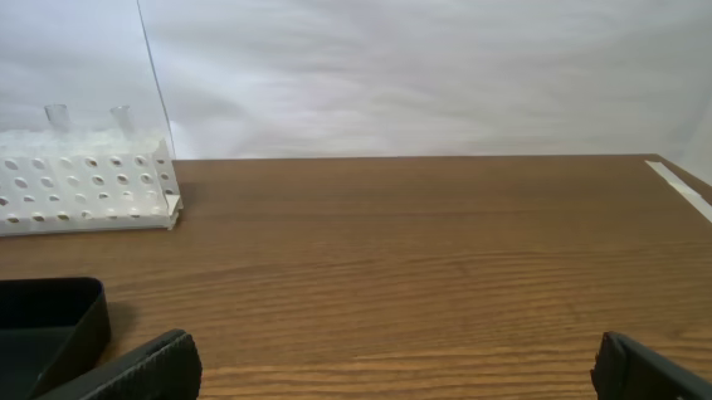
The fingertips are 17.3 centimetres off the work surface.
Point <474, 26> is 18.7 centimetres above the work surface.
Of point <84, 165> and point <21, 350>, point <84, 165> is higher.
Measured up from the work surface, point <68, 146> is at 9.2 centimetres.
